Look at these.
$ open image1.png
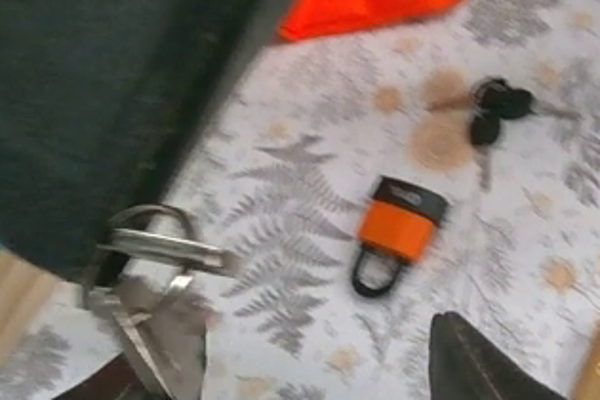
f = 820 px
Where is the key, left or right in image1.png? right
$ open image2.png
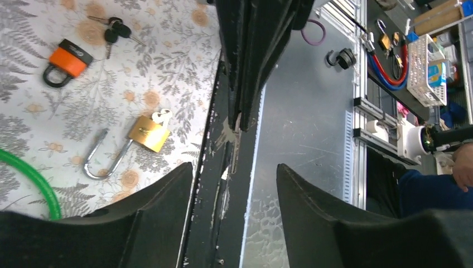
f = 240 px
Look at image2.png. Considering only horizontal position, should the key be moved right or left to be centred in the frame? right
